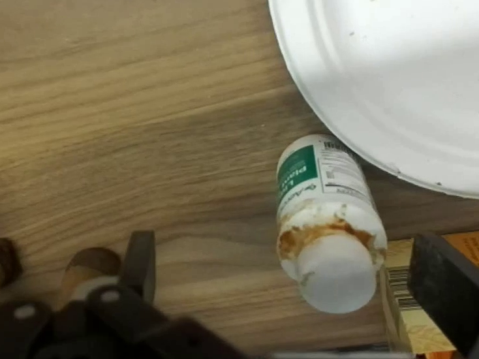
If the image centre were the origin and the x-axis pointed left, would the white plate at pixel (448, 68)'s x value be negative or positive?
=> negative
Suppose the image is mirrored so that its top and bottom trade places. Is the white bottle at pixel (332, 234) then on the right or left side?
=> right
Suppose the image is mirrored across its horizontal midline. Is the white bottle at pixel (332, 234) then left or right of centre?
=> right
